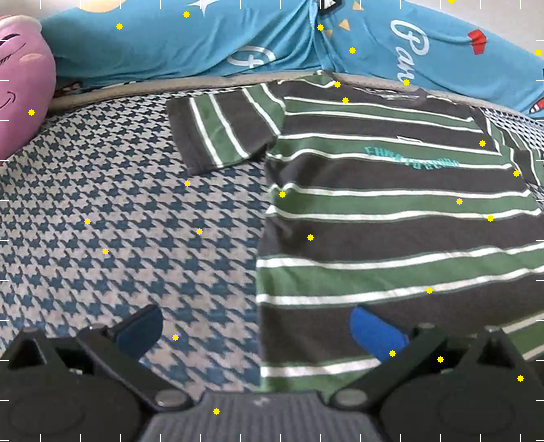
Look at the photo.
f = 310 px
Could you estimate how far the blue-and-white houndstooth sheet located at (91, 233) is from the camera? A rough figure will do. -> Somewhere near 10 inches.
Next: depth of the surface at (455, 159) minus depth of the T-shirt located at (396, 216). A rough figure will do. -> About 3 inches further away.
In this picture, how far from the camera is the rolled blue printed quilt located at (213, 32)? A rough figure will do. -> Close to 16 inches.
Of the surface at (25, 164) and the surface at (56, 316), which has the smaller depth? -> The nearer one is the surface at (56, 316).
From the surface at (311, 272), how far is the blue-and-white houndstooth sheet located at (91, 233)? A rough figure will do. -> Best guess: 8 inches.
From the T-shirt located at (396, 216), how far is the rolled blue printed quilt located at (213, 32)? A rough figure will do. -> Approximately 15 inches.
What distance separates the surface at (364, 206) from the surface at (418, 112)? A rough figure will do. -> About 9 inches apart.
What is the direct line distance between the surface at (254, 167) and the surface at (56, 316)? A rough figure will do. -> roughly 9 inches
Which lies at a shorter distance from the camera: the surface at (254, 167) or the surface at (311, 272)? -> Should be the surface at (311, 272).
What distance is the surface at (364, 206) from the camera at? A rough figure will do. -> About 11 inches from the camera.
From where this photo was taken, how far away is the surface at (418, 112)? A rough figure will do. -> 16 inches.
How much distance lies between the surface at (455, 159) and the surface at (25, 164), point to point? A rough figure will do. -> Best guess: 22 inches.
